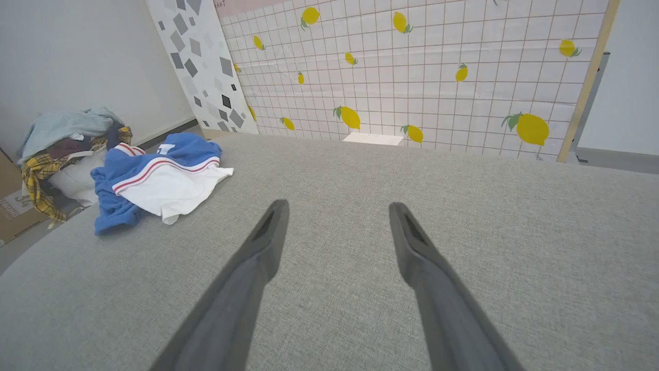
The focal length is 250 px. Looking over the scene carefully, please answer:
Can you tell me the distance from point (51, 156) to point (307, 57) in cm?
117.0

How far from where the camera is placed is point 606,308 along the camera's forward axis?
0.161 metres

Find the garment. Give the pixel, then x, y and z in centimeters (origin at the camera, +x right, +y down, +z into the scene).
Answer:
(154,178), at (-25.9, -0.8, 37.0)

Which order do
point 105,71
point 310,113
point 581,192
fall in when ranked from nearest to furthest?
point 581,192 → point 310,113 → point 105,71

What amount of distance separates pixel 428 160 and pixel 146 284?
14.65 inches

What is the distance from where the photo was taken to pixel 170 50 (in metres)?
1.355

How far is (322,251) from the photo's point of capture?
24.6 cm

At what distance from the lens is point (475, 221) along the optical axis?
0.805ft

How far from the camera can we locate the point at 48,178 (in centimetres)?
107.7

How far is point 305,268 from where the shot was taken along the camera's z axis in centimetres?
23.3

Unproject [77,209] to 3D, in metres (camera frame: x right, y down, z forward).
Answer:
(-1.247, 0.130, 1.208)

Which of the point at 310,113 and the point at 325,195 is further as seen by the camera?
the point at 310,113

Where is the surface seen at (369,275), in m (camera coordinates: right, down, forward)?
(0.034, 0.078, 0.216)

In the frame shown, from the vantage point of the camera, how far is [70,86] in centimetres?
137.3

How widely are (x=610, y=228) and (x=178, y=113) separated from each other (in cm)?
227.3

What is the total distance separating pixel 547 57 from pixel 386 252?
71.5 cm

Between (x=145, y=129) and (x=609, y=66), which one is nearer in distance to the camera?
(x=609, y=66)

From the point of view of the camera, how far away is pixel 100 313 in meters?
0.245
